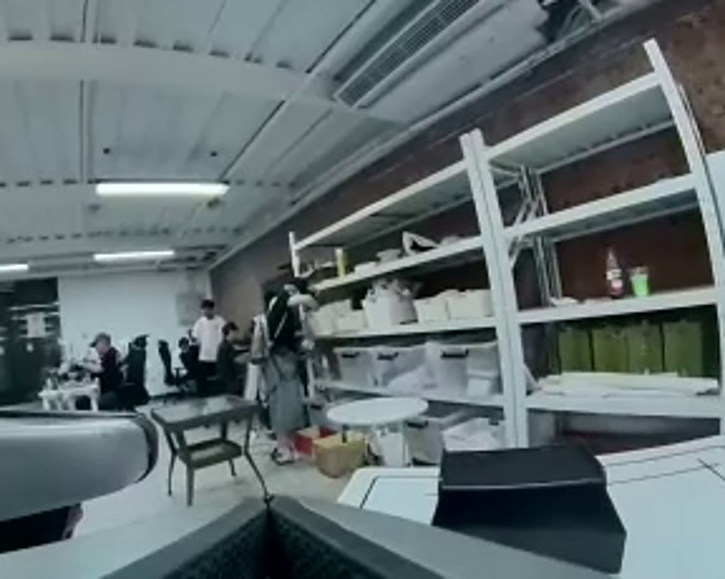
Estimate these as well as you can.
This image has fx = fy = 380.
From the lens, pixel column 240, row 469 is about 2.85 m away.
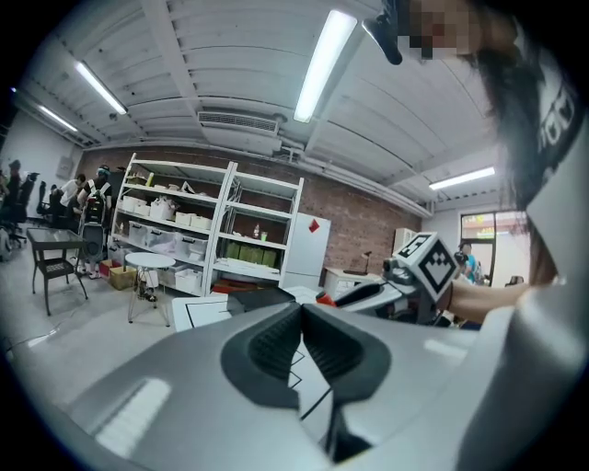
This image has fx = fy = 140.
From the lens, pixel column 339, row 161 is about 2.68 m away.
